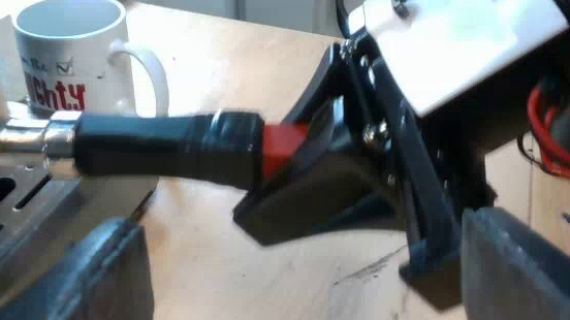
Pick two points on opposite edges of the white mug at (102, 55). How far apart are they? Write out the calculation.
Physical span ≈ 9.7 cm
Opposite edges: (20, 55), (154, 55)
Apparent span = 154 - 20 = 134 px
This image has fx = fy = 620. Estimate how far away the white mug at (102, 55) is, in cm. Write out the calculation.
Depth = focal length · physical span / apparent span = 620 · 9.7 / 134 = 44.9 cm
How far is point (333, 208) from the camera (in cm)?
22.3
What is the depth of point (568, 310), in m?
0.080
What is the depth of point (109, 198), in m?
0.385
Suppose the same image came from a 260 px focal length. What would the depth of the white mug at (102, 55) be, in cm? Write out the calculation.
Depth = focal length · physical span / apparent span = 260 · 9.7 / 134 = 18.8 cm
